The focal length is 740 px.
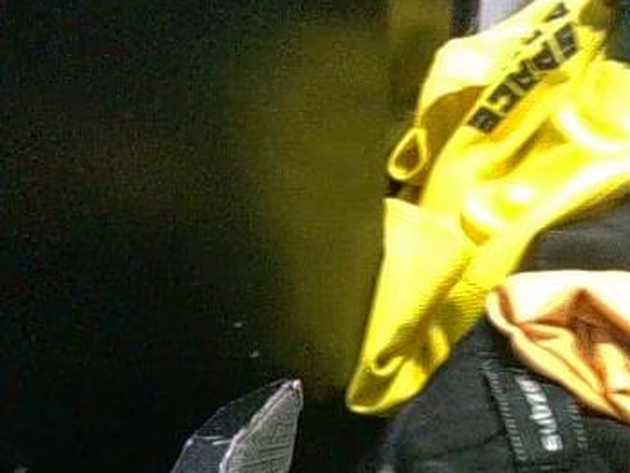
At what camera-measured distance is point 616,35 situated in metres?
0.352

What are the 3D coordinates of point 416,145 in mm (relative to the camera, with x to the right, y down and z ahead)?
(49, -44, 360)

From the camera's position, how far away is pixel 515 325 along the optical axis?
217mm

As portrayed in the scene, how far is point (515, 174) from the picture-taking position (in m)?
0.342

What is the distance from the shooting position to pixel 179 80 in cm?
19.1

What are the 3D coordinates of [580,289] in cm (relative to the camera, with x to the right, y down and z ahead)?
(8.0, 1.6, 21.3)

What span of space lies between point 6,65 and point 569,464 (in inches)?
6.48

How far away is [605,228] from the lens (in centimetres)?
27.7

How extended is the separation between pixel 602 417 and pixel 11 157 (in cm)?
16.4

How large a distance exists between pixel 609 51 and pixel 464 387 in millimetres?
214

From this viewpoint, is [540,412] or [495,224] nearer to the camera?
[540,412]

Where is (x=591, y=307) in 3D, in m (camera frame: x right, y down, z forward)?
(0.084, 0.021, 0.214)

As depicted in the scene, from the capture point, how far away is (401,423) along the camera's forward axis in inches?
9.17

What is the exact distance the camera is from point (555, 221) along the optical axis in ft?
0.928

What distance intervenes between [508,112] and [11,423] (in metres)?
0.259

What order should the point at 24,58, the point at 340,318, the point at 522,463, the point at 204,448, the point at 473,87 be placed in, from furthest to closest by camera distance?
the point at 473,87 > the point at 340,318 > the point at 522,463 > the point at 24,58 > the point at 204,448

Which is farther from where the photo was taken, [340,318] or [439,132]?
[439,132]

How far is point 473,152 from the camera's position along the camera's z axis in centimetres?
34.9

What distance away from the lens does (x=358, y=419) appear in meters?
0.323

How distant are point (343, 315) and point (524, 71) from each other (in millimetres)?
146

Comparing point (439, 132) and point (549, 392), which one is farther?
point (439, 132)

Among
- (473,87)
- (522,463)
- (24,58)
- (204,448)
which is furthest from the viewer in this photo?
(473,87)

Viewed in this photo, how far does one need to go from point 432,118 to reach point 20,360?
234mm
